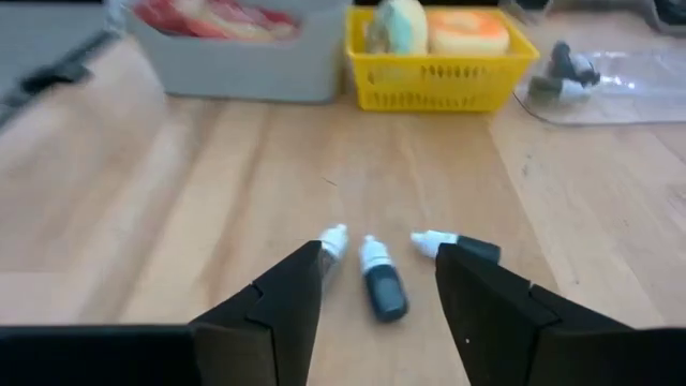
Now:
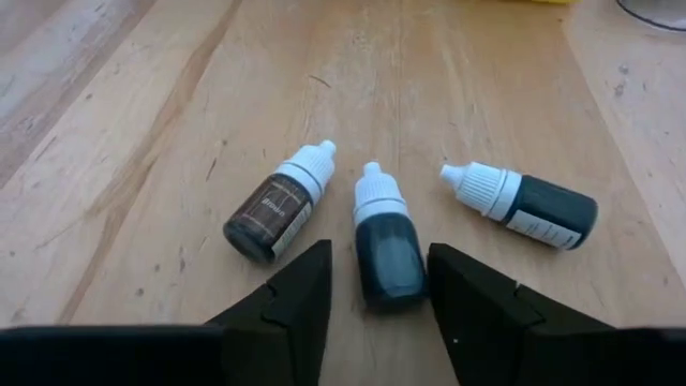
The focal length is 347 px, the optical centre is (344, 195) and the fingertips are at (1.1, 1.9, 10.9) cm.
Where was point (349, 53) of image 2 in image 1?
[347, 159]
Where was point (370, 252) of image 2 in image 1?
[373, 288]
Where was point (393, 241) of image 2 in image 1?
[386, 280]
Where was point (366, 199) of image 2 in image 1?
[367, 258]
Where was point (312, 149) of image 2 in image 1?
[332, 231]
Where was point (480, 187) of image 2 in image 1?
[433, 244]
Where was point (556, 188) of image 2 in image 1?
[477, 241]
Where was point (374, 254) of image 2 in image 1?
[376, 289]
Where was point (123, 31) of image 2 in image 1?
[195, 159]
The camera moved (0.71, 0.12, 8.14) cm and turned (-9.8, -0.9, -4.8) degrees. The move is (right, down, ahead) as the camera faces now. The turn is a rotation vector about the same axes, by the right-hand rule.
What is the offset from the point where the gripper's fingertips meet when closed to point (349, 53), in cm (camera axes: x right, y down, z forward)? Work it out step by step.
Match in image 1: (347, 159)
Lens distortion: small
Corrected for the turn = (347, 159) rotated by (9.8, 0.9, 4.8) degrees = (358, 98)
Parallax in y = 98 - 53 = 45 px
Pixels from centre = 98 - 195 = -97 px
Depth = (focal length * move down - pixels from centre * move ahead) / parallax = (347 * 0.12 - (-97) * 8.14) / 45 = (41.64 - (-789.58)) / 45 = 831.22 / 45 = 18.5 cm
Right of the camera = (x - centre x) * depth / focal length = (349 - 344) * 18.5 / 347 = 0.3 cm
Down from the camera = (y - centre y) * depth / focal length = (53 - 195) * 18.5 / 347 = -7.6 cm
Offset = (right, down, depth) - fingertips = (0.3, -7.6, 18.5) - (1.1, 1.9, 10.9) = (-0.8, -9.5, 7.6) cm
Between the fingers? no
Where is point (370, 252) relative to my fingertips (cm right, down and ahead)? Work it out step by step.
Match in image 1: (373, 288)
Lens distortion: small
Corrected for the turn = (373, 288) rotated by (9.8, 0.9, 4.8) degrees = (372, 229)
Parallax in y = 229 - 252 = -23 px
Pixels from centre = 229 - 195 = 34 px
Depth = (focal length * move down - pixels from centre * move ahead) / parallax = (347 * 0.12 - 34 * 8.14) / (-23) = (41.64 - 276.76) / (-23) = -235.12 / (-23) = 10.2 cm
Right of the camera = (x - centre x) * depth / focal length = (370 - 344) * 10.2 / 347 = 0.8 cm
Down from the camera = (y - centre y) * depth / focal length = (252 - 195) * 10.2 / 347 = 1.7 cm
Offset = (right, down, depth) - fingertips = (0.8, 1.7, 10.2) - (1.1, 1.9, 10.9) = (-0.3, -0.2, -0.7) cm
Between the fingers? yes
